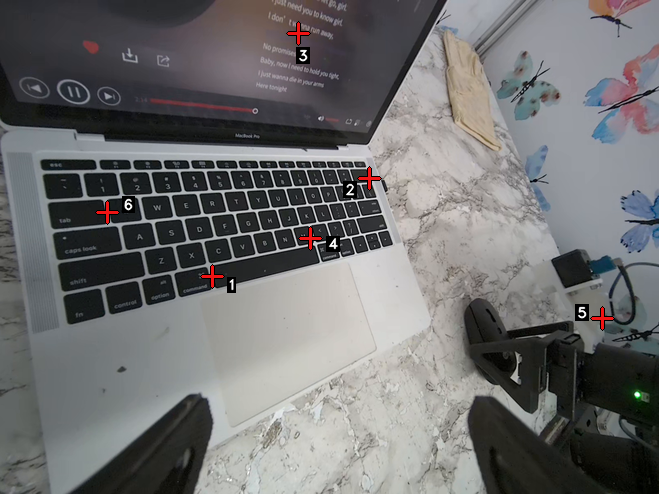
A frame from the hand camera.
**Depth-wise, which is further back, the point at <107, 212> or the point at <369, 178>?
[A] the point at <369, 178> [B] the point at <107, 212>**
A

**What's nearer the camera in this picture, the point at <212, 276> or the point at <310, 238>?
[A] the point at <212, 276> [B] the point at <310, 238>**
A

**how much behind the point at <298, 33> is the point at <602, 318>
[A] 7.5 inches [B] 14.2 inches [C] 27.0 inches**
B

